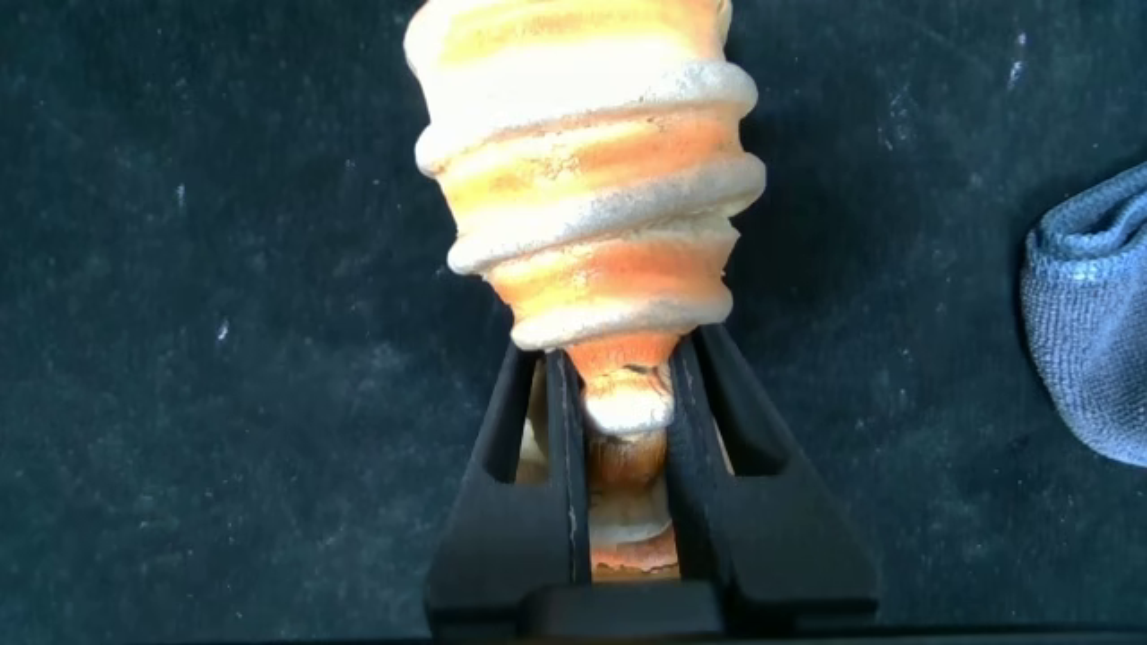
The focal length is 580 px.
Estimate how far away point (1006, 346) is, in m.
0.14
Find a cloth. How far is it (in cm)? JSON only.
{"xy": [1094, 307], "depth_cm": 13.0}
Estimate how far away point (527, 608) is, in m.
0.06
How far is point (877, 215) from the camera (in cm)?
12.9
